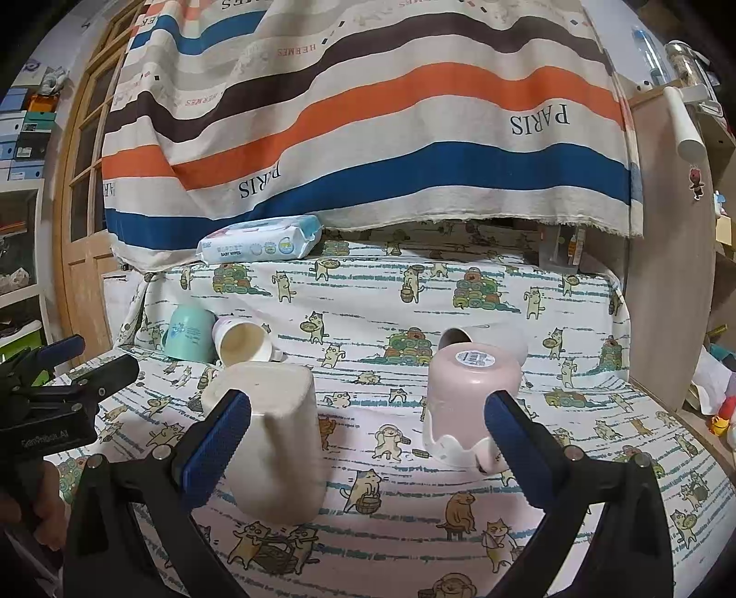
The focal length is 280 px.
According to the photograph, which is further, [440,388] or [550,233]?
[550,233]

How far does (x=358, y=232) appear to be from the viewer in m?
0.538

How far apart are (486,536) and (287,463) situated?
144mm

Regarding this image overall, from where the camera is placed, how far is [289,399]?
0.145m

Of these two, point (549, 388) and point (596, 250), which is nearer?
point (549, 388)

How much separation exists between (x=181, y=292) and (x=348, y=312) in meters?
0.320

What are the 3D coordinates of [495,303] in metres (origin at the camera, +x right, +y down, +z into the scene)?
(0.190, -0.011, 0.396)

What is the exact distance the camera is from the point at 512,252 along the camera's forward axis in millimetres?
478

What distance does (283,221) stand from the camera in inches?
17.17

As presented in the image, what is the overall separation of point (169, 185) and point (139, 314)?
0.259 m

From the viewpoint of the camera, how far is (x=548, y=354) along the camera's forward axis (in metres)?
0.388

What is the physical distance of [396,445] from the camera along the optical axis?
0.239 m

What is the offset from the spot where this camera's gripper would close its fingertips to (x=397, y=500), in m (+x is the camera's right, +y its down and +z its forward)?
(0.020, 0.106, 0.049)

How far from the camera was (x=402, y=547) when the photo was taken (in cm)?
13.5

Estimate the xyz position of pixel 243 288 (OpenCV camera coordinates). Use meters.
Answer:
(-0.205, -0.037, 0.430)

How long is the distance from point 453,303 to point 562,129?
315 mm

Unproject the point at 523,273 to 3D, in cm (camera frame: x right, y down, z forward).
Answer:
(23.4, -5.6, 38.0)

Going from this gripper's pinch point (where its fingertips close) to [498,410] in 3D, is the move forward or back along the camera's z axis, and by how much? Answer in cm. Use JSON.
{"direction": "back", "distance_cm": 3.5}

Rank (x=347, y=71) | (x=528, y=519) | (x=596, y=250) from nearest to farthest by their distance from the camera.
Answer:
1. (x=528, y=519)
2. (x=347, y=71)
3. (x=596, y=250)

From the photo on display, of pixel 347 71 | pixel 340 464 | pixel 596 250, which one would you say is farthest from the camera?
pixel 596 250

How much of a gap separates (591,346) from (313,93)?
64.6 cm

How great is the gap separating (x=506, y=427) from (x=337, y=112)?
477 millimetres

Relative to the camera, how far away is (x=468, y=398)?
19.7 cm

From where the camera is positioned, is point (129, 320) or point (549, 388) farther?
point (129, 320)

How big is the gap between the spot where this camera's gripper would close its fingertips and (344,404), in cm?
18.8

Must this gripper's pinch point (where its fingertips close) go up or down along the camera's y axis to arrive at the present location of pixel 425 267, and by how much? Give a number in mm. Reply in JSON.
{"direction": "up", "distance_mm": 99}

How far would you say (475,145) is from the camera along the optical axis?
12.61 inches
